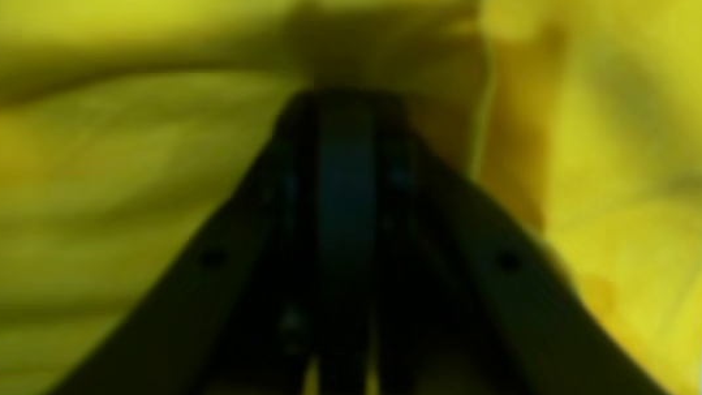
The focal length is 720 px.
Operator: From the camera, how far is pixel [245, 231] (centimetres)? Digits only.
Robot: 8.8
Operator: depth from camera for pixel [358, 189]
Answer in centimetres. Digits only.
Robot: 8.9
Operator: Tell me the distance from the viewpoint to pixel [182, 338]. Answer in centimetres. Digits only.
Robot: 7.2
Operator: Tell me the distance between the camera and pixel [203, 340]. Answer in centimetres. Digits only.
Robot: 7.1
Operator: I'd like to know the distance between pixel [358, 189] and pixel [245, 231]. Answer in centimetres. Digits only.
Robot: 1.5
